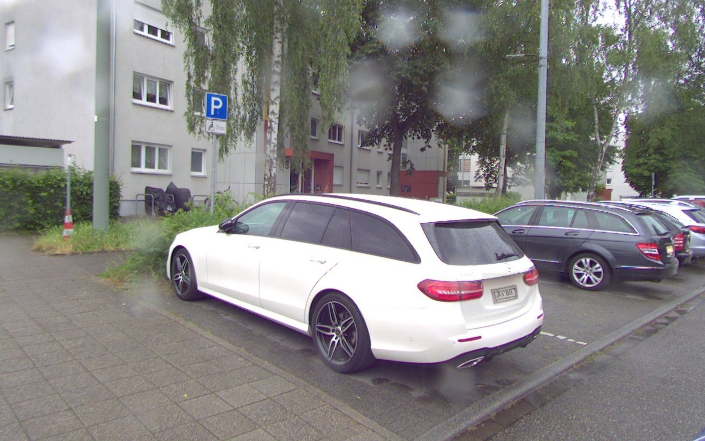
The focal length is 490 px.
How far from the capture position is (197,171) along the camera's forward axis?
21694 millimetres

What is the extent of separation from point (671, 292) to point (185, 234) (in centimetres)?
798

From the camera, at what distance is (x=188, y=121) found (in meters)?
11.6

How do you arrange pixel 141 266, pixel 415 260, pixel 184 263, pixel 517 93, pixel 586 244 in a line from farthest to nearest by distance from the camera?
pixel 517 93, pixel 586 244, pixel 141 266, pixel 184 263, pixel 415 260

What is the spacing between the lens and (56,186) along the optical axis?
39.5 feet

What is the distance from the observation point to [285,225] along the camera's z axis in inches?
196

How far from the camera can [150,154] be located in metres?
19.9

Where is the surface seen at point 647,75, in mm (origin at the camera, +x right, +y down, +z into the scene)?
(15384, -7355, 27081)

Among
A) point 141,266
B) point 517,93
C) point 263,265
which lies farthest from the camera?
point 517,93

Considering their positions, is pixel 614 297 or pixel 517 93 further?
pixel 517 93

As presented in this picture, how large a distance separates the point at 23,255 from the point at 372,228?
7.42m

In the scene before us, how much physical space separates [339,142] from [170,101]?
1397 cm

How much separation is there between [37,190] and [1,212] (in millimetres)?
1008

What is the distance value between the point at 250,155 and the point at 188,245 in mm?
15853

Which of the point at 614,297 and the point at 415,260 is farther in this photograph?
the point at 614,297

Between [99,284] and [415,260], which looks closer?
[415,260]

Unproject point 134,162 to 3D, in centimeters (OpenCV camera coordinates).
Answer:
(-889, -228, 1914)

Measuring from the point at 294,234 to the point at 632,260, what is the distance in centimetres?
624

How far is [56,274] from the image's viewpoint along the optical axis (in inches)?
275

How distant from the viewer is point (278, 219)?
200 inches

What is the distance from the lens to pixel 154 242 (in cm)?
730

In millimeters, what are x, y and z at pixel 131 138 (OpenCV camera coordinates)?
(-8682, -3091, 18439)

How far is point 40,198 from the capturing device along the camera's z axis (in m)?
11.8
